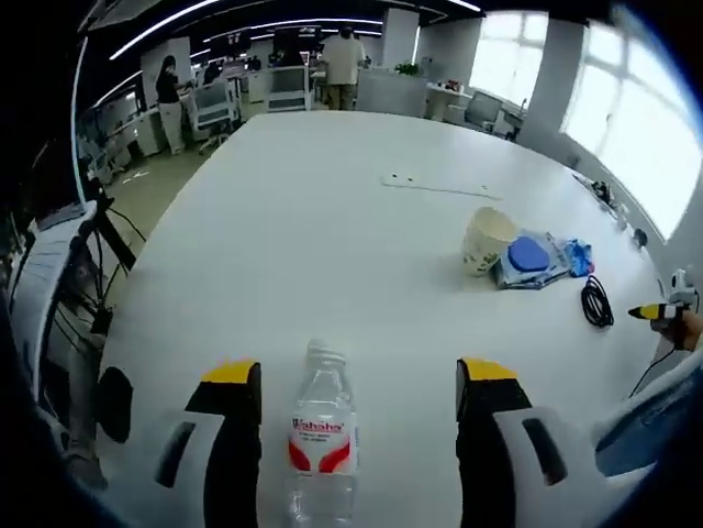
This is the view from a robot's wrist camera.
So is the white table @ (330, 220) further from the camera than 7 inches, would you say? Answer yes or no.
Yes

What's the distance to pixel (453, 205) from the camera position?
16.2 inches

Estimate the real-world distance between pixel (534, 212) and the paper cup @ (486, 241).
14.3 inches

